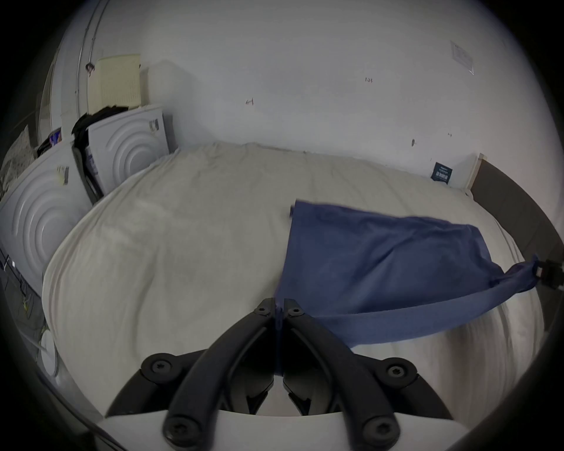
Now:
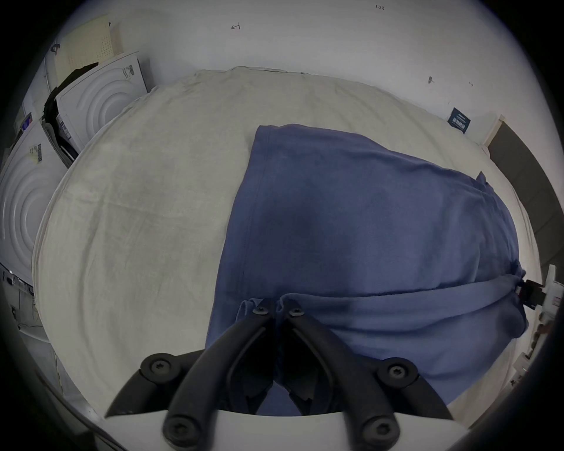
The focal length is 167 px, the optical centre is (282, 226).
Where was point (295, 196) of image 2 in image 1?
[306, 274]
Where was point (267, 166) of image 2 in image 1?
[288, 254]
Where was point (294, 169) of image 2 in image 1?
[305, 256]
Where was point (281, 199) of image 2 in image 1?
[298, 276]
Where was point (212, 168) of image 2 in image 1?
[251, 252]
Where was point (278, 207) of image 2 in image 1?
[296, 281]
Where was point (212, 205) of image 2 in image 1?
[256, 278]
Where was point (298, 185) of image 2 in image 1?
[307, 267]
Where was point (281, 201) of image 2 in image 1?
[298, 277]
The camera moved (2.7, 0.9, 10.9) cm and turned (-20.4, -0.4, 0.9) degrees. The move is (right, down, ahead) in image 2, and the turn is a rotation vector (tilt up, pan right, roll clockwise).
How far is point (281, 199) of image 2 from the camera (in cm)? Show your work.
Match in image 1: (298, 276)
Lens distortion: small
With the camera's turn undone = (298, 276) rotated by (20.4, 0.4, -0.9) degrees = (299, 215)
Parallax in x = 299 - 281 = 18 px
Pixels from centre = 299 - 282 = 17 px
Depth = (focal length * move right - pixels from centre * move ahead) / parallax = (167 * 2.7 - 17 * 10.9) / 18 = (450.9 - 185.3) / 18 = 265.6 / 18 = 14.8 cm
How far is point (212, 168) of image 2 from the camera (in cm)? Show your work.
Match in image 1: (251, 252)
Lens distortion: too large to triangulate
Depth by eye: about 16.6 cm
